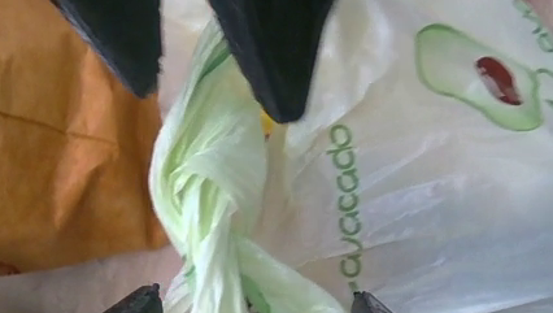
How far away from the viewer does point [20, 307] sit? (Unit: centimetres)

54.1 cm

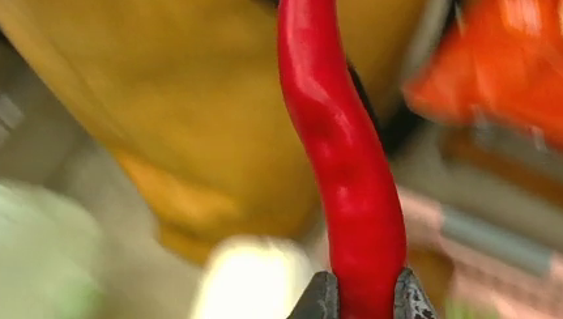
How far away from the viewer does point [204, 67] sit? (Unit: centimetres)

32.2 cm

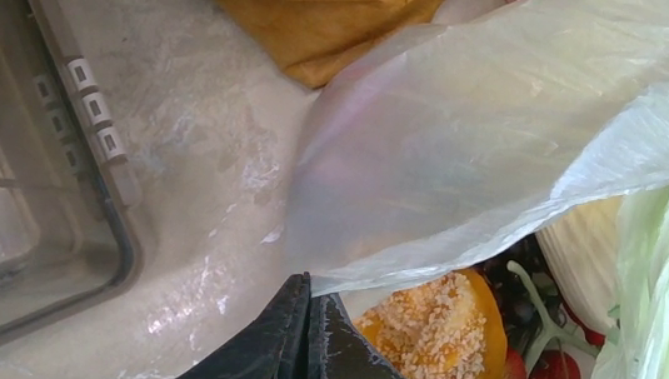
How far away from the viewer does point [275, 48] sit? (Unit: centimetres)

38.1 cm

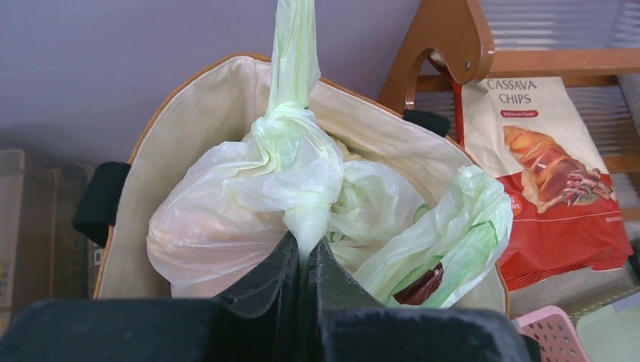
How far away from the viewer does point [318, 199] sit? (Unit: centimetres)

12.0 cm

